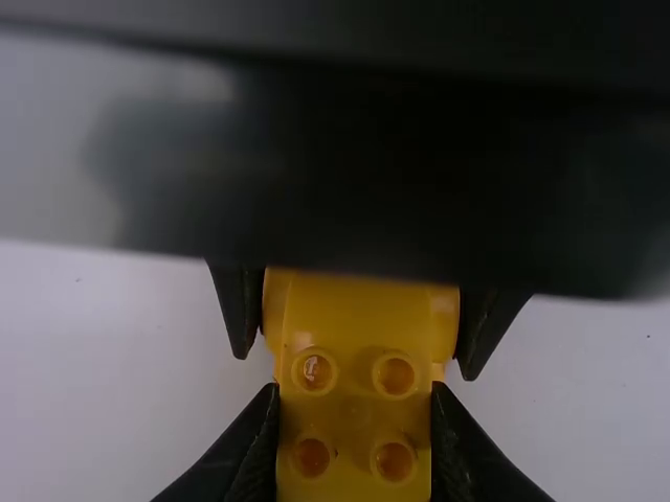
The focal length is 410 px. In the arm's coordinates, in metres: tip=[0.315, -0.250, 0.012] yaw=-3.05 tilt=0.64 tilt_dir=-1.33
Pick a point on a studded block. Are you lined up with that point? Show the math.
Studded block: pixel (356, 424)
Where the gripper would land if lowered vertically: (346, 403)
Error right in the image ≈ 0.004 m
Error up in the image ≈ -0.001 m
Image right, in the arm's axes = (cos(yaw), sin(yaw)) = (cos(-3.05), sin(-3.05)) = (-0.996, -0.091)
Image up, in the arm's axes = (-sin(yaw), cos(yaw)) = (0.091, -0.996)
Move = error right × image right + error up × image up = 0.004 × (-0.996, -0.091) + (-0.001) × (0.091, -0.996) = (-0.004, 0.001) m
New position = tip + move = (0.315, -0.250) + (-0.004, 0.001) = (0.311, -0.249) m
Distance to move = √((-0.004)² + 0.001²) = 0.004 m
Lined up (within 0.02 m)? 0.004 < 0.02, so yes
